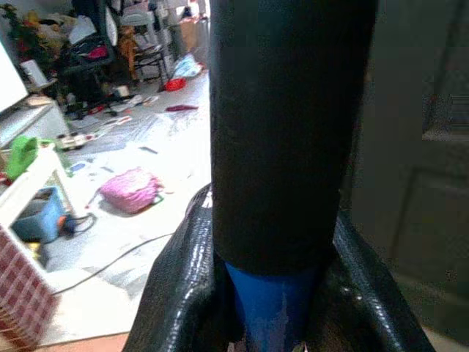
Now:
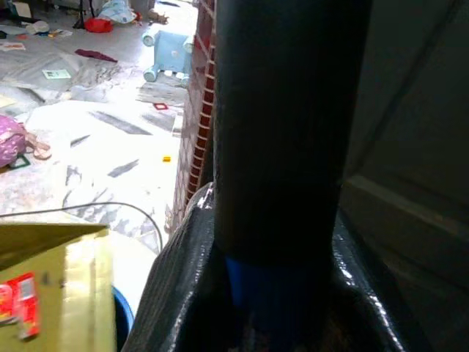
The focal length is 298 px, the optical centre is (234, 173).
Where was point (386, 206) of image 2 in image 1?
[455, 146]
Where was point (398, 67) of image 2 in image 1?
[431, 49]
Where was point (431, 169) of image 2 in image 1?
out of view
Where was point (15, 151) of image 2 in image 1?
[154, 191]
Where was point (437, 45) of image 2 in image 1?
[454, 28]
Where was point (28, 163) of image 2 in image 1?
[162, 198]
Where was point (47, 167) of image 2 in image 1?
[175, 199]
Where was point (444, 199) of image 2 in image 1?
out of view
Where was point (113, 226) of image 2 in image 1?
hidden
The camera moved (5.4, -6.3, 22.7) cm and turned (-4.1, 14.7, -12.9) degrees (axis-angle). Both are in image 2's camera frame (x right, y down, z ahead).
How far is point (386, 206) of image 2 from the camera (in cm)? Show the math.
Same point in image 1: (455, 146)
Lens distortion: small
Without the rotation = (455, 146) rotated by (4.1, -14.7, 12.9) degrees = (357, 165)
Shift in y = 165 - 206 = -41 px
Pixels from centre = 165 - 173 = -8 px
Depth = (focal length * move down - pixels from centre * move ahead) / shift = (298 * (-6.3) - (-8) * 22.7) / (-41) = (-1877.4 - (-181.6)) / (-41) = -1695.8 / (-41) = 41.4 cm
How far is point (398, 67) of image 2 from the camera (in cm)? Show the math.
Same point in image 1: (431, 49)
Lens distortion: small
Without the rotation = (431, 49) rotated by (4.1, -14.7, 12.9) degrees = (361, 76)
Shift in x = 361 - 398 = -37 px
Pixels from centre = 361 - 234 = 127 px
Depth = (focal length * move right - pixels from centre * move ahead) / shift = (298 * 5.4 - 127 * 22.7) / (-37) = (1609.2 - 2882.9) / (-37) = -1273.7 / (-37) = 34.4 cm
